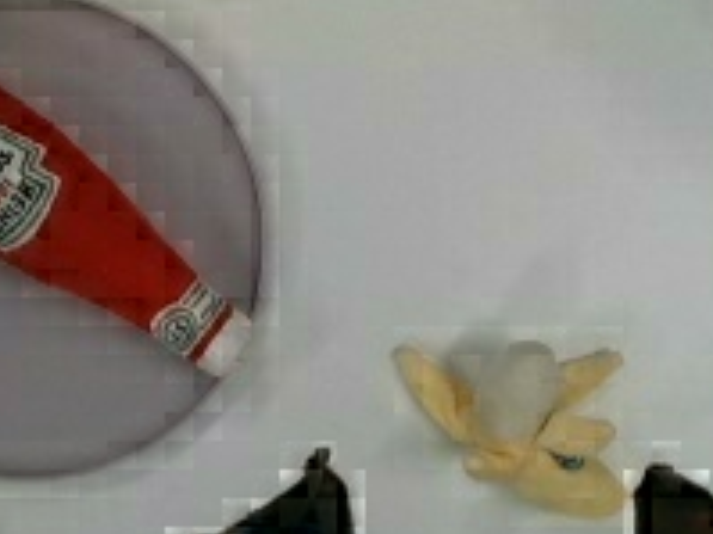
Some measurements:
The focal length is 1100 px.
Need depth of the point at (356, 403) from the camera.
The distance between the lens and the point at (356, 403) is 60.1 cm.
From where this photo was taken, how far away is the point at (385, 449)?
Seen from the camera, the point at (385, 449) lies at a depth of 60.2 cm.
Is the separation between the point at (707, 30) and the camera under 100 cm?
yep
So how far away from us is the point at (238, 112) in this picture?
The camera is separated from the point at (238, 112) by 60.5 cm.
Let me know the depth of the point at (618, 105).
Seen from the camera, the point at (618, 105) lies at a depth of 62.2 cm.
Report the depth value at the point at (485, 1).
Looking through the camera, the point at (485, 1) is about 61.8 cm away.
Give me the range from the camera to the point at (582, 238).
The point at (582, 238) is at a depth of 61.8 cm.
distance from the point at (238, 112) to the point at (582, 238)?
The Euclidean distance from the point at (238, 112) to the point at (582, 238) measures 20.1 cm.
